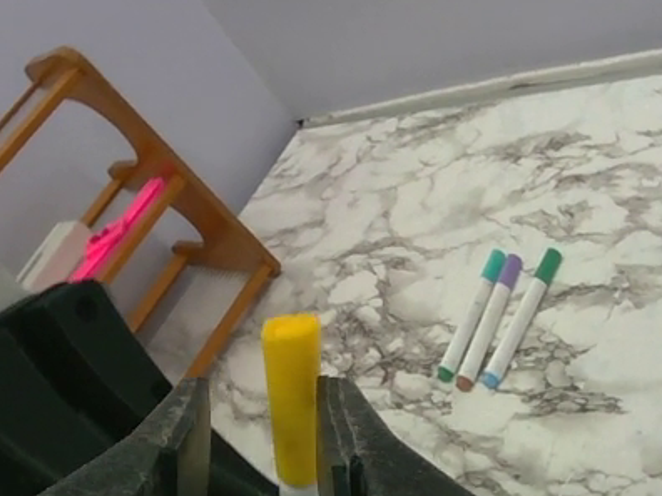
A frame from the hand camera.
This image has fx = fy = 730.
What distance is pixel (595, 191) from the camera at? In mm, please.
About 595 millimetres from the camera.
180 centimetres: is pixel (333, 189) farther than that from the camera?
no
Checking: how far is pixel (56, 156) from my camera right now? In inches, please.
Looks like 31.8 inches.
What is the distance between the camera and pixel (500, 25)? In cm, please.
Roughly 74.8 centimetres.
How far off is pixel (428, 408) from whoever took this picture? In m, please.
Close to 0.538 metres.
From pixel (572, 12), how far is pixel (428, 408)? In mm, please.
approx 401 millimetres
